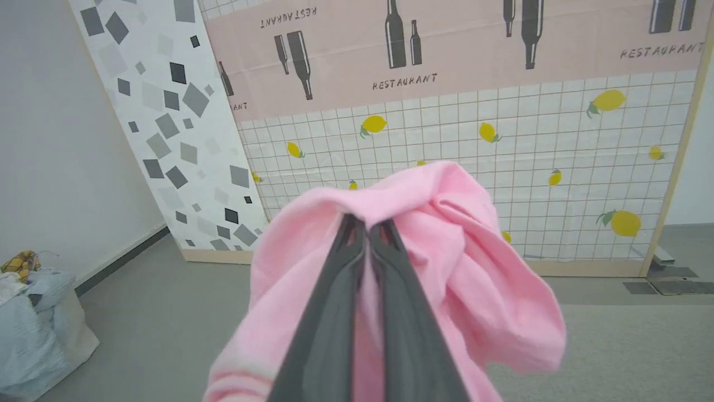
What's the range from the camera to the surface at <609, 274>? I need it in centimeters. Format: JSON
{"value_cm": 74.3}
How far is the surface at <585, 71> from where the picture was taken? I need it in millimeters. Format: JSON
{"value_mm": 572}
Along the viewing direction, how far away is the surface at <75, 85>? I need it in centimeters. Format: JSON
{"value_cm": 109.6}
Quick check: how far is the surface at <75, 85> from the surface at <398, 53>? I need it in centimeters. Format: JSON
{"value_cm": 134.9}
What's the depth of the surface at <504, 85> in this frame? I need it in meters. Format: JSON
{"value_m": 0.623}
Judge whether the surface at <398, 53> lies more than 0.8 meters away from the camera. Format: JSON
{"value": false}
